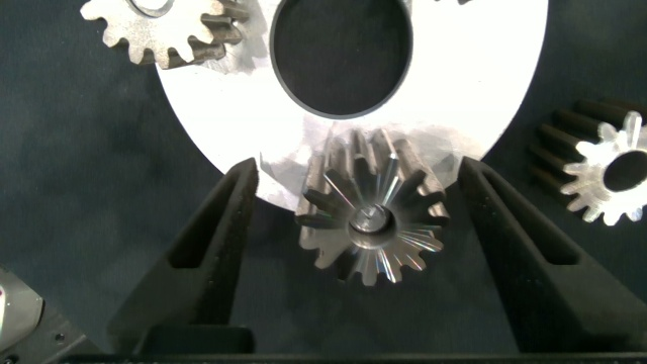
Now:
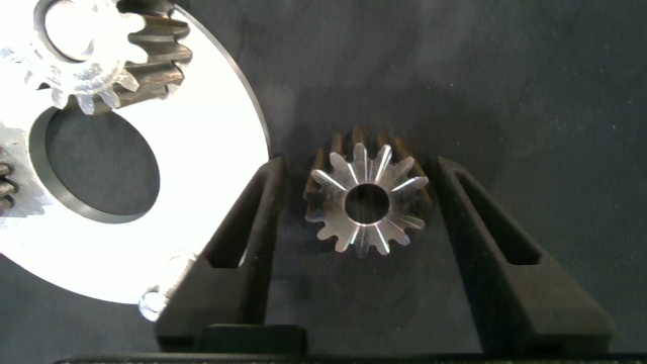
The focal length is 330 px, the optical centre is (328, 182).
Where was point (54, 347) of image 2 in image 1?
[152, 227]
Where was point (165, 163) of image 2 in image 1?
[413, 72]
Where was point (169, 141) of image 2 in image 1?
[432, 51]
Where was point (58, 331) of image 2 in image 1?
[167, 212]
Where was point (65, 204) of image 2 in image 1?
[277, 76]
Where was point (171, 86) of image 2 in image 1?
out of view
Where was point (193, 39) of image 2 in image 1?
out of view
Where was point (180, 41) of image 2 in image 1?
out of view
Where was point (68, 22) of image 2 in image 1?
out of view
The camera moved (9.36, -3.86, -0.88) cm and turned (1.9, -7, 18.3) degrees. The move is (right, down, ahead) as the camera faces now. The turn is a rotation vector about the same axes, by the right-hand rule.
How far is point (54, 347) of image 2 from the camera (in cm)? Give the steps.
Same point in image 1: (152, 227)
Lens distortion: small
Without the rotation = (152, 227) rotated by (-1.9, 7, -18.3) degrees = (222, 280)
Parallax in x = 222 − 54 = 168 px
Pixels from centre = 222 − 328 = -106 px
Depth = (focal length × move right − pixels from centre × move ahead) ÷ parallax = (330 × 9.36 − (-106) × (-0.88)) ÷ 168 = (3088.8 − 93.28) ÷ 168 = 2995.52 ÷ 168 = 17.8 cm
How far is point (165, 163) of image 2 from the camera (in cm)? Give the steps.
Same point in image 1: (413, 72)
Lens distortion: small
Without the rotation = (413, 72) rotated by (-1.9, 7, -18.3) degrees = (417, 53)
Parallax in x = 417 − 165 = 252 px
Pixels from centre = 417 − 328 = 89 px
Depth = (focal length × move right − pixels from centre × move ahead) ÷ parallax = (330 × 9.36 − 89 × (-0.88)) ÷ 252 = (3088.8 − (-78.32)) ÷ 252 = 3167.12 ÷ 252 = 12.6 cm
